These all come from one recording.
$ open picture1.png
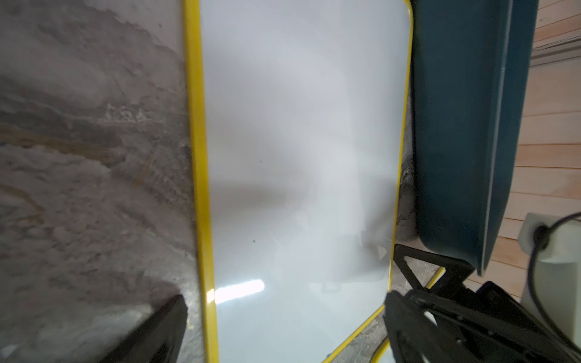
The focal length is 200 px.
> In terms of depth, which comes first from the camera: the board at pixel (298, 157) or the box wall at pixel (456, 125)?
The board
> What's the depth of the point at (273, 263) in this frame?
4.9 in
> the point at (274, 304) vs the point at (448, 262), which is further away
The point at (448, 262)
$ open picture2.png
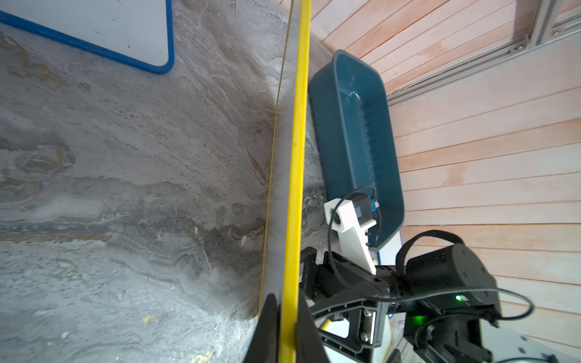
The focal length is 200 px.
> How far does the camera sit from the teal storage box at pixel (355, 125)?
20.4 in
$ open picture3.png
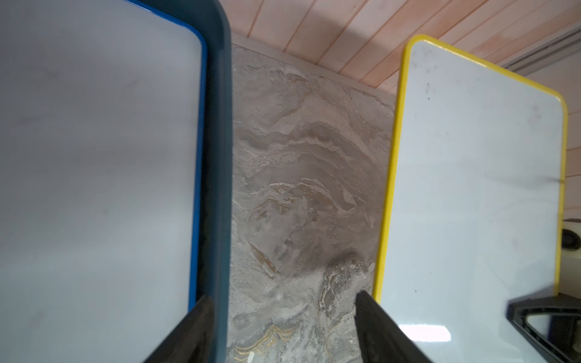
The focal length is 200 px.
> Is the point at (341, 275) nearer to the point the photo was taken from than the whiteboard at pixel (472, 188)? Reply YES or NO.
NO
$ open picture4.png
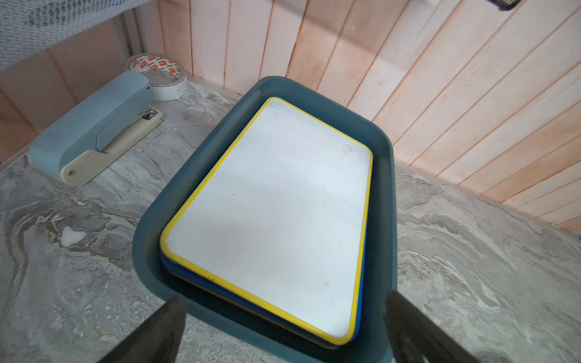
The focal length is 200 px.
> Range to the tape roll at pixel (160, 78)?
13.8 in
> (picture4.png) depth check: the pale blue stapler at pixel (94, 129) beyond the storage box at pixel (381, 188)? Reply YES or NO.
NO
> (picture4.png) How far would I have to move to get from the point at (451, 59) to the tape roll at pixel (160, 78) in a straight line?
19.0 in
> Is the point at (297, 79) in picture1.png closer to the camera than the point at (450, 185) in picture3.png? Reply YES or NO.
YES
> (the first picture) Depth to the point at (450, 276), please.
8.1 in
